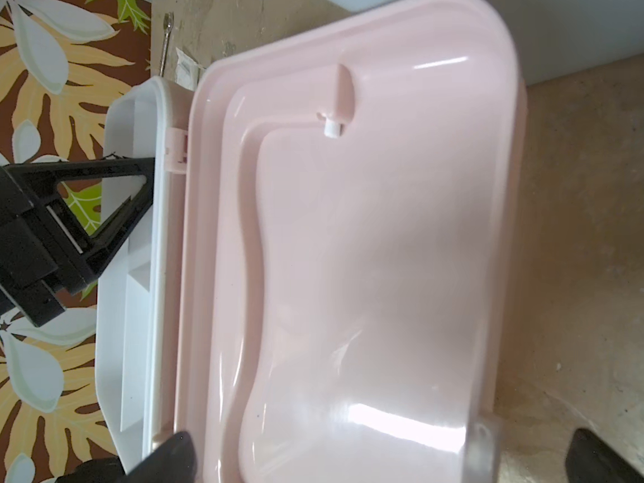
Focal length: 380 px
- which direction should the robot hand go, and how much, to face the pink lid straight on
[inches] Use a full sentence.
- Lining the jaws up with the pink lid requires a translation of 0.3 inches left and 2.3 inches up.
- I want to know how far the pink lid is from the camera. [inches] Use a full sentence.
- The pink lid appears at a camera distance of 5.0 inches.
